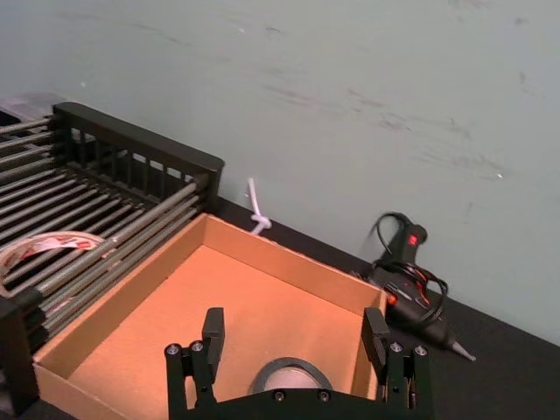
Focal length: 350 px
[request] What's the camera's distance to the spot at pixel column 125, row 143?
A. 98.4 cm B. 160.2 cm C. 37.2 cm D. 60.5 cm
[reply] C
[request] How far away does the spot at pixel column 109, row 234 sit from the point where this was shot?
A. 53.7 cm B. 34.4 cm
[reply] B
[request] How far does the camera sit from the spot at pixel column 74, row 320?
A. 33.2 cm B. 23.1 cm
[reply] B
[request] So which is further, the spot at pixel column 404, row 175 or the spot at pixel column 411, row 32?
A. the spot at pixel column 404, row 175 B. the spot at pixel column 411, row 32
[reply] A
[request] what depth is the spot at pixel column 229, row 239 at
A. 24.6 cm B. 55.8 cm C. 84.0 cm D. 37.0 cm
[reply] D
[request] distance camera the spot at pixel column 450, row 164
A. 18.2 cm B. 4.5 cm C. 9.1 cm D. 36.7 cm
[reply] D
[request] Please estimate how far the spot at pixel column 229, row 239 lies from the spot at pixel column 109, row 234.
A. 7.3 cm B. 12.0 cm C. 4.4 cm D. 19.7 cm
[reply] B
